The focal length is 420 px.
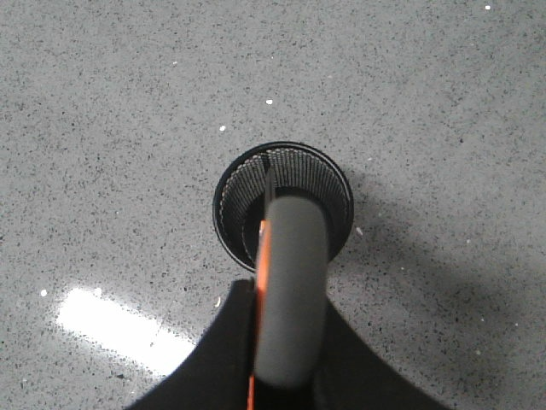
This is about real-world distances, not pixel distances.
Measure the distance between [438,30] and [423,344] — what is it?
11.30 inches

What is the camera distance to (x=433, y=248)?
346mm

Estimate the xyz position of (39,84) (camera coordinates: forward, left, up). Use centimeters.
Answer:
(40.9, 23.0, 10.9)

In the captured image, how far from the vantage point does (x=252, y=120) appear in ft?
1.27

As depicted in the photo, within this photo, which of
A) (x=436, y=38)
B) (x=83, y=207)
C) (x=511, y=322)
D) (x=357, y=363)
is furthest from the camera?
(x=436, y=38)

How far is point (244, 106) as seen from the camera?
15.41 inches

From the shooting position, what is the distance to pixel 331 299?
340 millimetres

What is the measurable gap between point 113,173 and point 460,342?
1.058ft

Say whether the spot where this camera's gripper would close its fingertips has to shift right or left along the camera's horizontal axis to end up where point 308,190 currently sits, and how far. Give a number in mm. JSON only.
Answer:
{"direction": "right", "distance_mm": 25}

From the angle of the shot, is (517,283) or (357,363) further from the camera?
(517,283)

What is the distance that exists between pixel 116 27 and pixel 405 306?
0.38 m

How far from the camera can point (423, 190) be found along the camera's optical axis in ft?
1.18

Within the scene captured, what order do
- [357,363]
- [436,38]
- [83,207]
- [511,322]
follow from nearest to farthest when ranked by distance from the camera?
[357,363] < [511,322] < [83,207] < [436,38]

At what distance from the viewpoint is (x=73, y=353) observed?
339mm

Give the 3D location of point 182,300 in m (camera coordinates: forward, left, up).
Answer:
(0.345, 0.078, -0.086)

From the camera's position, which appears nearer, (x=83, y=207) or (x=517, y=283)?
(x=517, y=283)

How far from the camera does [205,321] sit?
34.0 cm

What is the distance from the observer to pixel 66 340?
0.34m

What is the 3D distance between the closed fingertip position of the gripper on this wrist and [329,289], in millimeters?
233

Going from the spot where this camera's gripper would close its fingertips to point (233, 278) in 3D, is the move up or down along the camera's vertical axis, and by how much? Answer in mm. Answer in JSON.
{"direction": "down", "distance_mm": 36}

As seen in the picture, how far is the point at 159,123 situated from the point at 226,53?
9.5 centimetres

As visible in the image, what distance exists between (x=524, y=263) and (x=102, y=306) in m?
0.34

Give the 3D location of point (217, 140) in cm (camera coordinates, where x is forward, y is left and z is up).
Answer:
(38.3, 5.4, 5.1)

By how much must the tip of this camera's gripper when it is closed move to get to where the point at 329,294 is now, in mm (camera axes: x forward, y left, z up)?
(224, -43, -48)

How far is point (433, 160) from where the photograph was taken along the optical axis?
367mm

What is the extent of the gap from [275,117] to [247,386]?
0.32 metres
